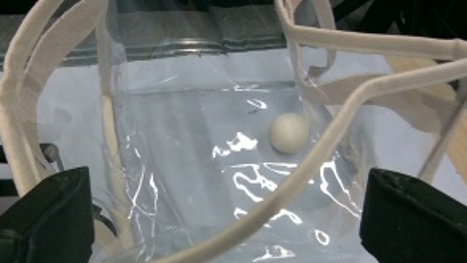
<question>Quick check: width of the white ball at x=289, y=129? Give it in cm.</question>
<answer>roughly 4.3 centimetres</answer>
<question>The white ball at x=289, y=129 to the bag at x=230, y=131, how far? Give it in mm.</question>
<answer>Around 65 millimetres, point to point.</answer>
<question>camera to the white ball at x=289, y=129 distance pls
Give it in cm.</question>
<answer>About 37.1 centimetres from the camera.</answer>
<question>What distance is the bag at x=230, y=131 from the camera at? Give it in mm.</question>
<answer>Looks like 362 millimetres.</answer>
